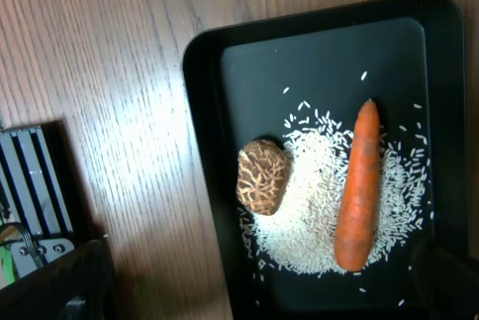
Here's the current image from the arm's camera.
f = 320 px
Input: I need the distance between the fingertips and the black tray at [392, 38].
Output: Roughly 207 mm.
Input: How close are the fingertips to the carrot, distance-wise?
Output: Roughly 173 mm.
